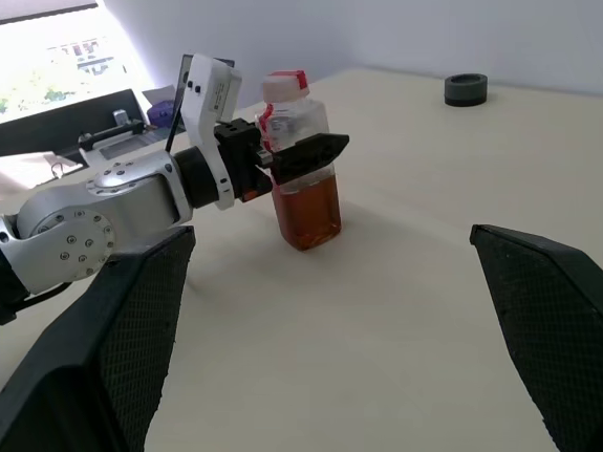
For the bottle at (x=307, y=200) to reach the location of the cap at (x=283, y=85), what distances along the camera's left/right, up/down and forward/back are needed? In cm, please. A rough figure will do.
left by 2 centimeters, then up by 9 centimeters, then back by 3 centimeters
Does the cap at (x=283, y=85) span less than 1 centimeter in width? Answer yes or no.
no
